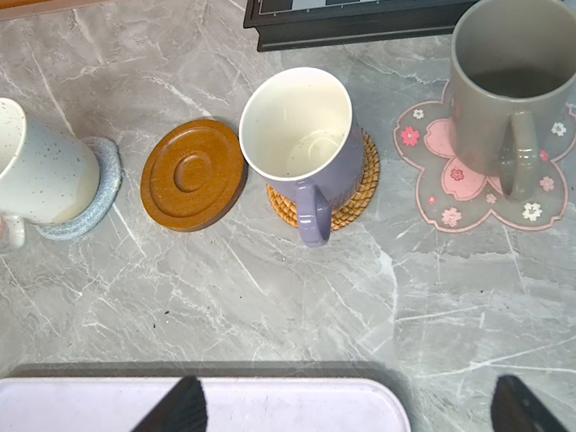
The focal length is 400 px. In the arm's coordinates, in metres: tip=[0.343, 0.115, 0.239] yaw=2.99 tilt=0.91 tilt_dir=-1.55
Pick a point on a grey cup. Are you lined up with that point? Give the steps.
Grey cup: pixel (512, 71)
Spot straight below the gripper: (412, 371)
Gap right in the image ≈ 0.098 m
Gap up in the image ≈ 0.199 m
Image right, in the arm's axes = (cos(yaw), sin(yaw)) = (cos(2.99), sin(2.99)) = (-0.989, 0.151)
Image up, in the arm's axes = (-sin(yaw), cos(yaw)) = (-0.151, -0.989)
Move = gap right · image right + gap up · image up = 0.098 · (-0.989, 0.151) + 0.199 · (-0.151, -0.989) = (-0.127, -0.182) m
New position = tip + move = (0.343, 0.115) + (-0.127, -0.182) = (0.216, -0.067) m
Length of the move = √((-0.127)² + (-0.182)²) = 0.222 m
Lined up (within 0.02 m)? 0.222 ≥ 0.02, so no
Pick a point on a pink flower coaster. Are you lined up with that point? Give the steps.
Pink flower coaster: pixel (444, 145)
Spot straight below the gripper: (412, 371)
Gap right in the image ≈ 0.043 m
Gap up in the image ≈ 0.170 m
Image right, in the arm's axes = (cos(yaw), sin(yaw)) = (cos(2.99), sin(2.99)) = (-0.989, 0.151)
Image up, in the arm's axes = (-sin(yaw), cos(yaw)) = (-0.151, -0.989)
Move = gap right · image right + gap up · image up = 0.043 · (-0.989, 0.151) + 0.170 · (-0.151, -0.989) = (-0.068, -0.162) m
New position = tip + move = (0.343, 0.115) + (-0.068, -0.162) = (0.275, -0.047) m
Length of the move = √((-0.068)² + (-0.162)²) = 0.176 m
Lined up (within 0.02 m)? 0.176 ≥ 0.02, so no
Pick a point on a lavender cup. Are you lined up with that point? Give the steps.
Lavender cup: pixel (303, 145)
Spot straight below the gripper: (412, 371)
Gap right in the image ≈ -0.085 m
Gap up in the image ≈ 0.179 m
Image right, in the arm's axes = (cos(yaw), sin(yaw)) = (cos(2.99), sin(2.99)) = (-0.989, 0.151)
Image up, in the arm's axes = (-sin(yaw), cos(yaw)) = (-0.151, -0.989)
Move = gap right · image right + gap up · image up = -0.085 · (-0.989, 0.151) + 0.179 · (-0.151, -0.989) = (0.057, -0.190) m
New position = tip + move = (0.343, 0.115) + (0.057, -0.190) = (0.400, -0.075) m
Length of the move = √(0.057² + (-0.190)²) = 0.198 m
Lined up (within 0.02 m)? 0.198 ≥ 0.02, so no
